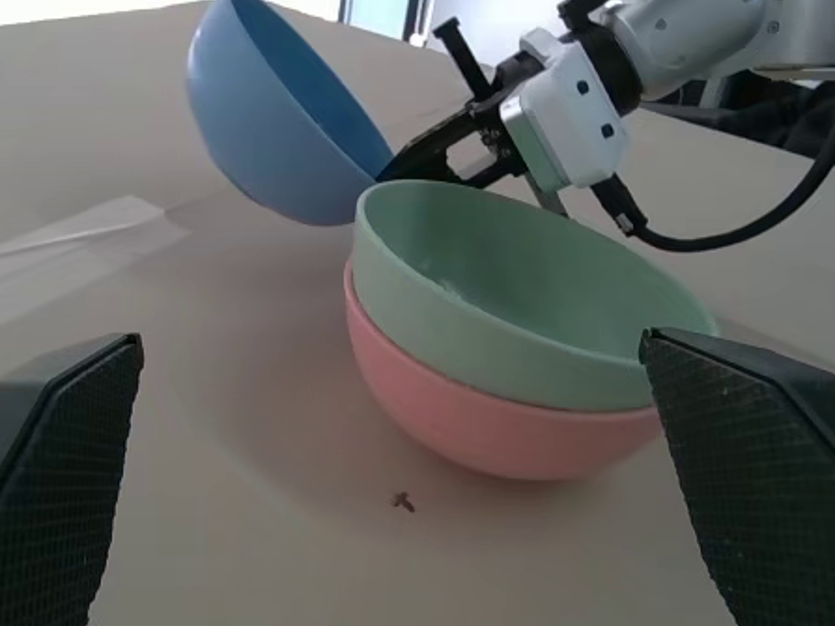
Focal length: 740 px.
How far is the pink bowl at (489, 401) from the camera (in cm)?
25.3
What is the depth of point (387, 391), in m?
0.260
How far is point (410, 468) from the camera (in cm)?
27.7
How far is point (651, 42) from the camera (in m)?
0.329
